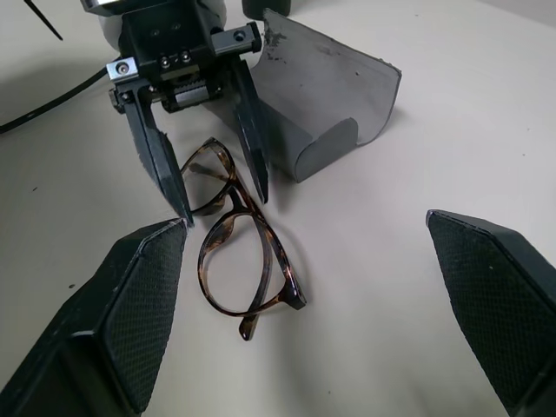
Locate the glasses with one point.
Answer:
[240, 253]

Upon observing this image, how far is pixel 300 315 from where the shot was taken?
0.528ft

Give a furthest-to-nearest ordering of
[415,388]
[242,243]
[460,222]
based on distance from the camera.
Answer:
[242,243] > [415,388] > [460,222]

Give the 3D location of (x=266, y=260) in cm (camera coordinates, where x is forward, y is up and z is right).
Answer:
(18.3, -2.8, -0.4)

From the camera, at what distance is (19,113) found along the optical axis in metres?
0.283

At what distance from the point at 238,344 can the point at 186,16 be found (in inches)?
6.15

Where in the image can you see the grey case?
(327, 100)

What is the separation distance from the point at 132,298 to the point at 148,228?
0.024 m

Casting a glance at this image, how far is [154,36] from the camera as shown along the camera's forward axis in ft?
0.529

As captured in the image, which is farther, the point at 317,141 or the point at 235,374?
the point at 317,141

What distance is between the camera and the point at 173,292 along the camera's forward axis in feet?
0.289

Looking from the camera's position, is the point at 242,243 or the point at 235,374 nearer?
the point at 235,374

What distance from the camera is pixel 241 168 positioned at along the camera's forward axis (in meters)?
0.233

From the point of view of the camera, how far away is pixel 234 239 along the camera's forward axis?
0.194m

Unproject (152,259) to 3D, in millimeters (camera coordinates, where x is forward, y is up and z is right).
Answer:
(76, -11, -27)

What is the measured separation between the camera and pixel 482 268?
2.95 inches

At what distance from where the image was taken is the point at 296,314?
16.2 cm

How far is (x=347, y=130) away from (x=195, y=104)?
0.100m

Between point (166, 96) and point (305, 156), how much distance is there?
8.7cm
